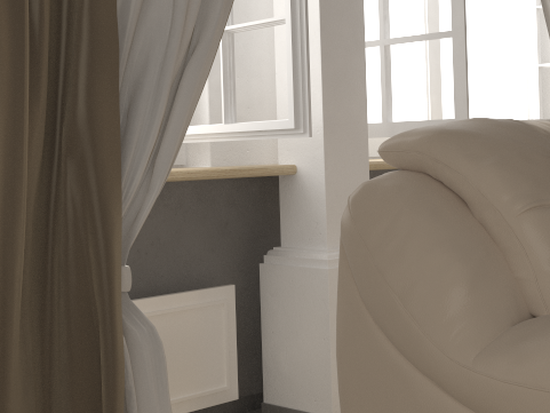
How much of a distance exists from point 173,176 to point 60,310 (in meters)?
0.84

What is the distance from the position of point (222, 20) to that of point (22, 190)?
25.7 inches

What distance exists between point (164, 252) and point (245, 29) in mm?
719

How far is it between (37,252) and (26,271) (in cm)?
7

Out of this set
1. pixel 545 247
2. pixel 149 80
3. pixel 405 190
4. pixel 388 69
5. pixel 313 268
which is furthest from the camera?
pixel 388 69

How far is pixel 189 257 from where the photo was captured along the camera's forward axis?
3.15 metres

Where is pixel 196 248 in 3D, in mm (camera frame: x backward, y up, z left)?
(-3168, -129, 242)

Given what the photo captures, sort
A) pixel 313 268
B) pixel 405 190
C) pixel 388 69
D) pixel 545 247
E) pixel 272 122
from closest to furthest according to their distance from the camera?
1. pixel 545 247
2. pixel 405 190
3. pixel 272 122
4. pixel 313 268
5. pixel 388 69

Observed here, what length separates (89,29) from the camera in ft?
6.47

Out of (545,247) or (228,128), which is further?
(228,128)

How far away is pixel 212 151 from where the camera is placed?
3.20m

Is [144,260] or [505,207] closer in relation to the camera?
[505,207]

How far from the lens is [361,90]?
3136 millimetres

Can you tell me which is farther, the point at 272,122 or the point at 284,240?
the point at 284,240

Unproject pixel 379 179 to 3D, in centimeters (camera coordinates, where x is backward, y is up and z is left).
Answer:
(-199, 5, -20)

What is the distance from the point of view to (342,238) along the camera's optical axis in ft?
6.57

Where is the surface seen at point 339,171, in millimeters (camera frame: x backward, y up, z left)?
(-3070, 108, -195)

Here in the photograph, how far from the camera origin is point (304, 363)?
3070 millimetres

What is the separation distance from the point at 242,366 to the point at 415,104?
1.44 meters

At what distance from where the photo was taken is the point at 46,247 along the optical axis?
2.05 meters

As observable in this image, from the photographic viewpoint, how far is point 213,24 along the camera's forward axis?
2.26 m

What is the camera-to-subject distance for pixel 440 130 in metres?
1.96

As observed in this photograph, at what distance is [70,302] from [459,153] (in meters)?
0.80
